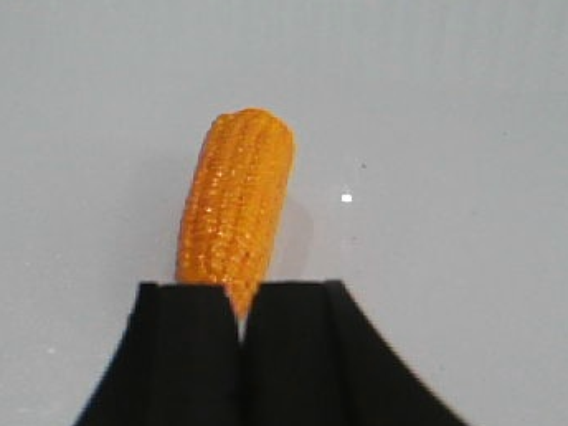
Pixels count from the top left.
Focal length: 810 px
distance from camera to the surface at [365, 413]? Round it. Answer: Looks like 8 cm.
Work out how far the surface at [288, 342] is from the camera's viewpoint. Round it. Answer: It's 10 cm away.
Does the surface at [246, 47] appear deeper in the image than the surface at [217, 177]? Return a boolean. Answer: True
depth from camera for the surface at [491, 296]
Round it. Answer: Somewhere near 38 cm.
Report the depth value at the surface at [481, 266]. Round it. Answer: I'd estimate 39 cm.
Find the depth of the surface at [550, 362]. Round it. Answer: The surface at [550, 362] sits about 35 cm away.
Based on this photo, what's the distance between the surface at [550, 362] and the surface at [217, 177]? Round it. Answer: Close to 16 cm.
